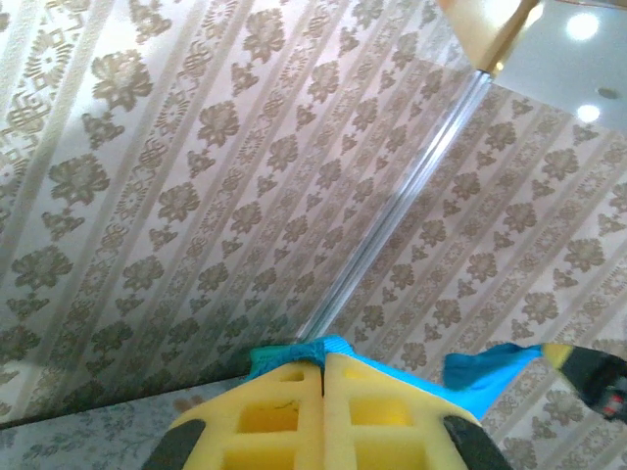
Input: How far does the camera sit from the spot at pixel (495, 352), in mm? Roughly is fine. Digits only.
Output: 511
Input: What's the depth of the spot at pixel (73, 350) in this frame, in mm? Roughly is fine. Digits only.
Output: 606
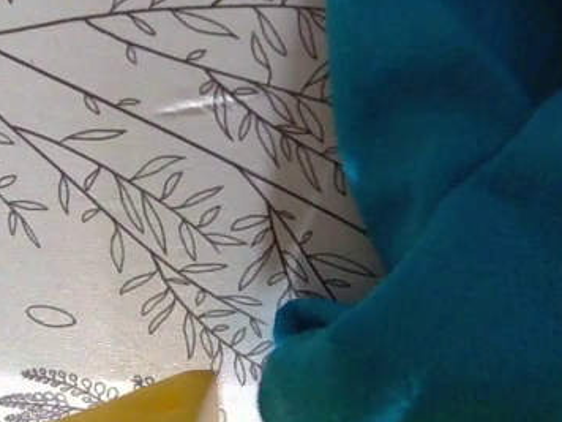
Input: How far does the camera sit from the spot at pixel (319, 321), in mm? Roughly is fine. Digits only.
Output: 92
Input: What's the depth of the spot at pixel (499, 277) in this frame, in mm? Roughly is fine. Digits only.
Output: 64
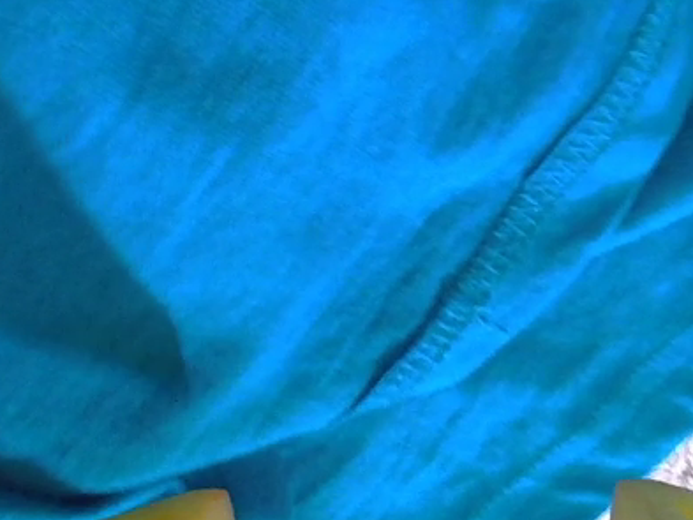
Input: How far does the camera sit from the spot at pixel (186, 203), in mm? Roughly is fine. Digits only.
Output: 85
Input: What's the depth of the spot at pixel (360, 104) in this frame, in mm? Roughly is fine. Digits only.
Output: 88
